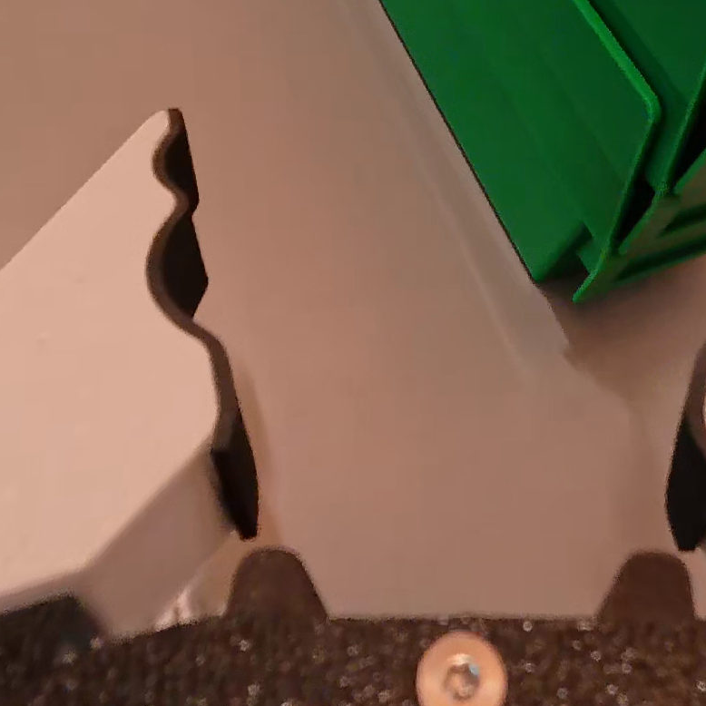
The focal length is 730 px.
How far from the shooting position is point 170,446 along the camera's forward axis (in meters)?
0.077

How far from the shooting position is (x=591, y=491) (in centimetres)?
22.4

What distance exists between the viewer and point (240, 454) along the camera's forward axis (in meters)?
0.083

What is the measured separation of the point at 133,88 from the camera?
253mm

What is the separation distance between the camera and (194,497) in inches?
2.98

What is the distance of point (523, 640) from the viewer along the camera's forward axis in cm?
5.7

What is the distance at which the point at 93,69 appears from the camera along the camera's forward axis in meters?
0.254

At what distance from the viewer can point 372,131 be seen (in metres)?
0.261
